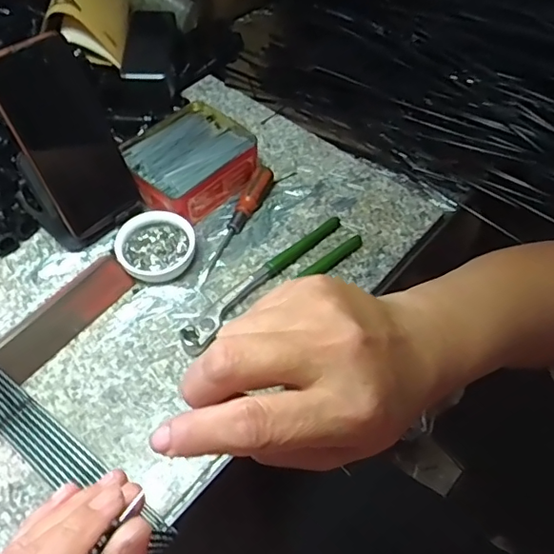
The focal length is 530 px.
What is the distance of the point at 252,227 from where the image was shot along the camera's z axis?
0.550m

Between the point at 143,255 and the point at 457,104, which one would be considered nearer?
the point at 143,255

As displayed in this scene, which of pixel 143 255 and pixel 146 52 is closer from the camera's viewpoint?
pixel 143 255

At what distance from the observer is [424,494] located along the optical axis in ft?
1.893

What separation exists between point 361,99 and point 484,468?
76.8cm

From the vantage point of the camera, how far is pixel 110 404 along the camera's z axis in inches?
17.27

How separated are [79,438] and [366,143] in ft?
1.505

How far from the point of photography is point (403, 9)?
2.166 feet

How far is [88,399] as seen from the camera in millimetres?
442

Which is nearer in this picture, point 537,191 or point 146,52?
point 537,191

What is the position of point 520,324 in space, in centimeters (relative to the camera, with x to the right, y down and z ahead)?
(12.9, 2.5, 28.3)

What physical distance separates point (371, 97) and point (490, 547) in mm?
513

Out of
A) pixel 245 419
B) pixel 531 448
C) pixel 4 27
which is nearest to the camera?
pixel 245 419

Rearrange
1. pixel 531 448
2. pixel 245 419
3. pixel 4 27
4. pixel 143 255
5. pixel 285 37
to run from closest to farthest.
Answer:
pixel 245 419 → pixel 143 255 → pixel 4 27 → pixel 285 37 → pixel 531 448

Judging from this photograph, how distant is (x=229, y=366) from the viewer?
0.190 m

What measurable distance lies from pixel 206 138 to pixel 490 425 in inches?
30.09

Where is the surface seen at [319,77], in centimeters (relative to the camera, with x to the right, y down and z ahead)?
(5.5, -25.8, 69.1)

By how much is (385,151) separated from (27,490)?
50.7 centimetres

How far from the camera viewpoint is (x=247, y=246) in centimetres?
53.5

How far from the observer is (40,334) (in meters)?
0.459

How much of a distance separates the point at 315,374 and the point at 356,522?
0.391 m

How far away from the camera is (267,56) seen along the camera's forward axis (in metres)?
0.729

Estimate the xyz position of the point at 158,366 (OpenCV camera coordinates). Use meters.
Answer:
(-0.102, 0.076, 0.459)
